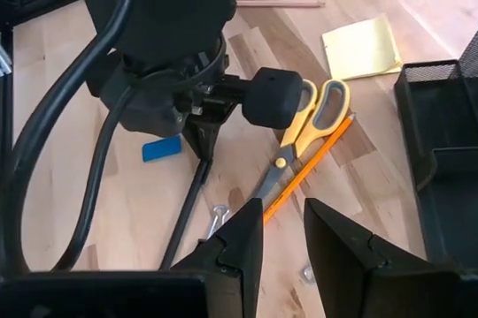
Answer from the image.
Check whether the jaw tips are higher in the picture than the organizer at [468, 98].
no

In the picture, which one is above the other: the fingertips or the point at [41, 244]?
the fingertips

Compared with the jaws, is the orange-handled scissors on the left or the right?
right

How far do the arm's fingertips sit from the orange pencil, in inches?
approx. 8.5 in

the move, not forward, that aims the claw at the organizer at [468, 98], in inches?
right: 7.3 in, up: 0.6 in

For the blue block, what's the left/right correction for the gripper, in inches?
left: 4.8 in

